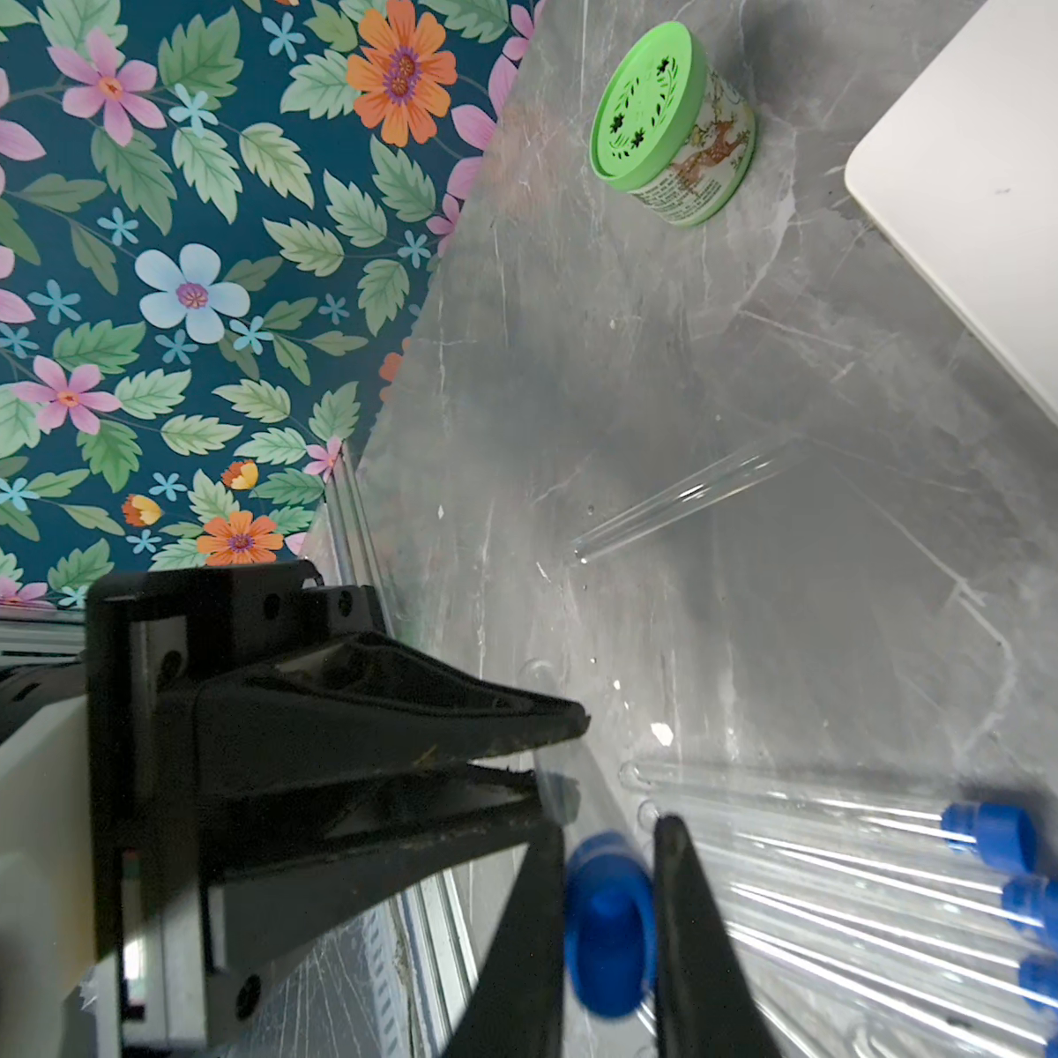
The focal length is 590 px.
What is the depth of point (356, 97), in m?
0.53
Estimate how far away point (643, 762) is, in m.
0.27
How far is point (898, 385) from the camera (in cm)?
21.3
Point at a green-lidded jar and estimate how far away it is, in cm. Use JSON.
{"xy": [674, 122], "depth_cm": 25.7}
